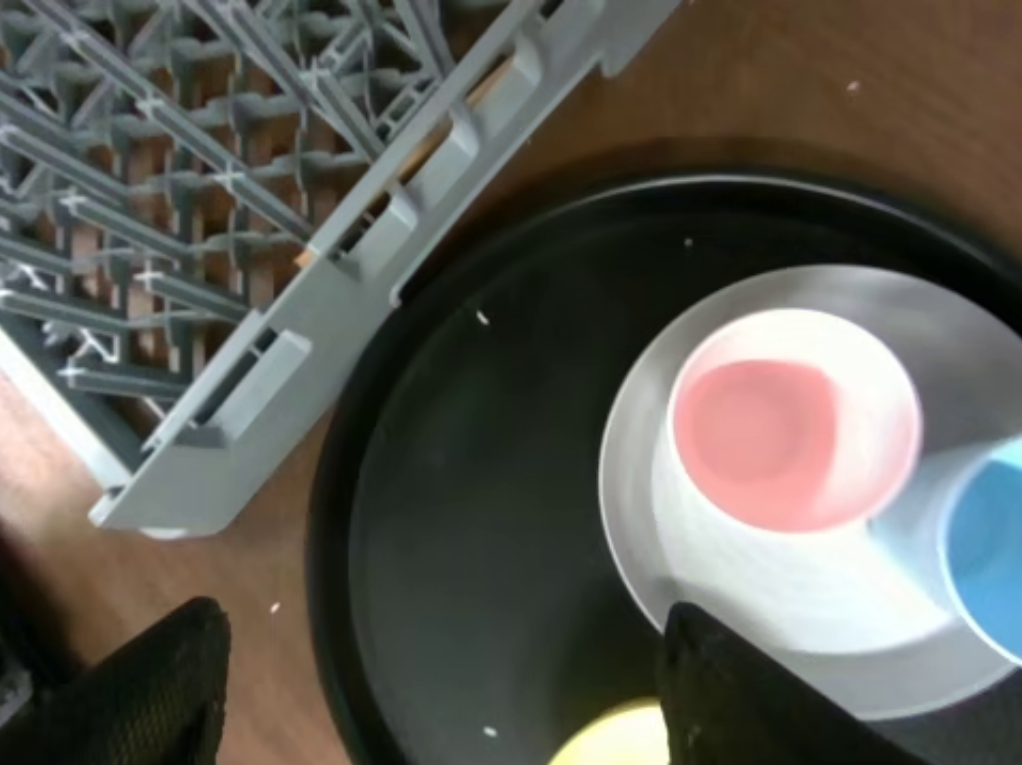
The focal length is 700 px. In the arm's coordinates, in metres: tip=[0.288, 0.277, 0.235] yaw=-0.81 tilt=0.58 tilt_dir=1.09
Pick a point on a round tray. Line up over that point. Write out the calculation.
Round tray: pixel (484, 633)
Spot straight below the gripper: (546, 515)
Offset right in the picture ≈ -0.030 m
Offset up in the picture ≈ -0.057 m
Picture right, in the arm's axes = (cos(yaw), sin(yaw)) = (cos(-0.81), sin(-0.81)) = (0.689, -0.724)
Picture up, in the arm's axes = (-sin(yaw), cos(yaw)) = (0.724, 0.689)
Move = offset right * picture right + offset up * picture up = -0.030 * (0.689, -0.724) + (-0.057) * (0.724, 0.689) = (-0.062, -0.018) m
Target = tip + move = (0.288, 0.277) + (-0.062, -0.018) = (0.226, 0.259) m
Distance to move = sqrt((-0.062)^2 + (-0.018)^2) = 0.065 m
Already lined up (within 0.02 m)? 0.065 >= 0.02, so no
